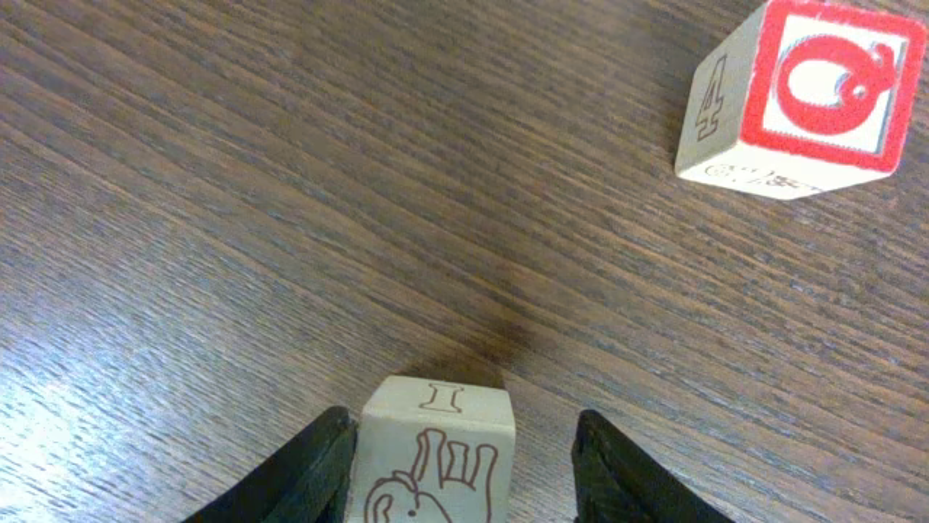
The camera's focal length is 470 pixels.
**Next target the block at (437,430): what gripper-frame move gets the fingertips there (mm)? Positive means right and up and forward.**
(-4, +5, -5)

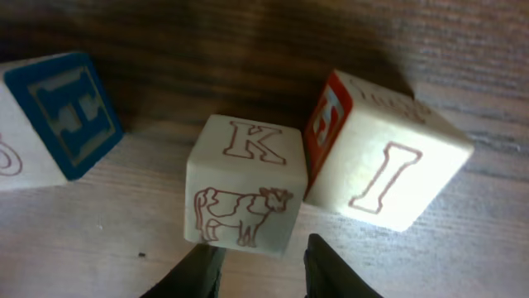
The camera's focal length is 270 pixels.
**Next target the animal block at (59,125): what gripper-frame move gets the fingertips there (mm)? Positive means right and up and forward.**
(-52, +48, -7)

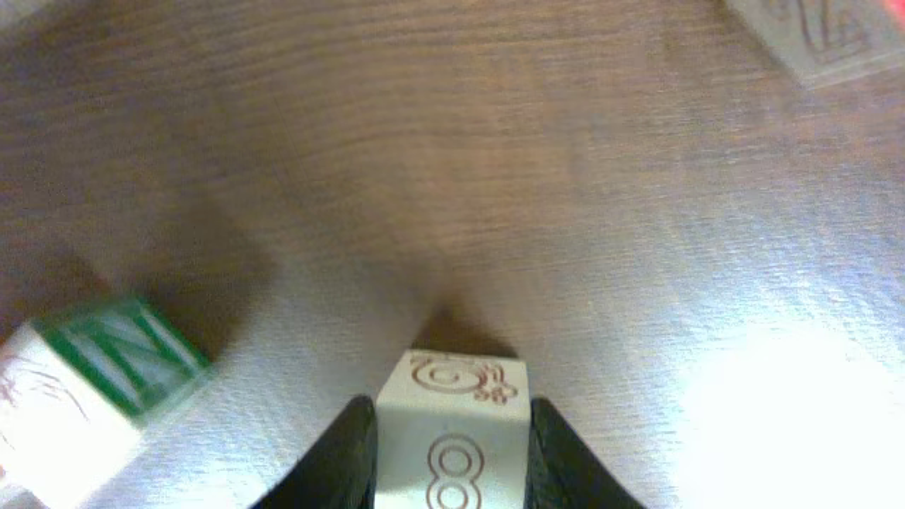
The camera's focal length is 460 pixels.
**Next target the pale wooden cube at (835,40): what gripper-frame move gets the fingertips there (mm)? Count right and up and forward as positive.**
(+84, +72, +38)

